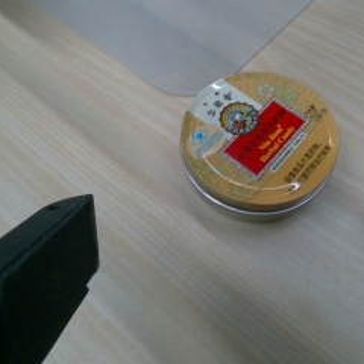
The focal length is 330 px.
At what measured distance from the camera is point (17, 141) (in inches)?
7.16

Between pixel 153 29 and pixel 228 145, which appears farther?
pixel 153 29

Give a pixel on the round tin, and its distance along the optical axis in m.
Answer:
(259, 145), 0.140 m

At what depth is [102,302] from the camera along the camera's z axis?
0.467 feet

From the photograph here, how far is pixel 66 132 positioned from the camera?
182mm

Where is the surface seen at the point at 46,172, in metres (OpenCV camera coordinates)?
(-0.067, -0.005, 0.172)

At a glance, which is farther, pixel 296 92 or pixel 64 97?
pixel 64 97

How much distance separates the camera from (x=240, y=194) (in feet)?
0.431

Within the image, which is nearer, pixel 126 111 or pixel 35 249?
pixel 35 249

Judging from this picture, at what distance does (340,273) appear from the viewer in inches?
5.36

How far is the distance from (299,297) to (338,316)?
0.057 feet

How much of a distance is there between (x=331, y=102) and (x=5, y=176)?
17.4 cm

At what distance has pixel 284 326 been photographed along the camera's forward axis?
0.130 metres

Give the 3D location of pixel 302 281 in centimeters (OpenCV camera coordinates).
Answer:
(5.2, 4.3, 13.7)

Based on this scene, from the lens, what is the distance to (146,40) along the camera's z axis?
20.6 centimetres

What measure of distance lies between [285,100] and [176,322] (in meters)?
0.109

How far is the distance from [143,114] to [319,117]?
92 mm

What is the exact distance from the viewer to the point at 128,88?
19.1 cm
